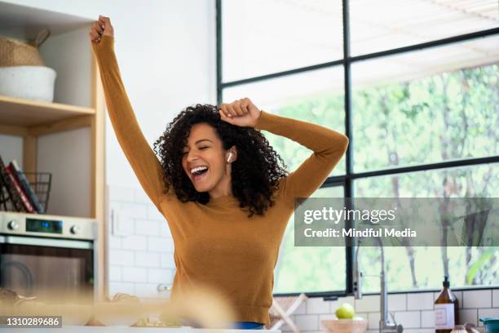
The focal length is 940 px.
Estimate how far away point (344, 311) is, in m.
4.805
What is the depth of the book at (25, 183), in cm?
498.0
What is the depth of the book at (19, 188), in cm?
495.7
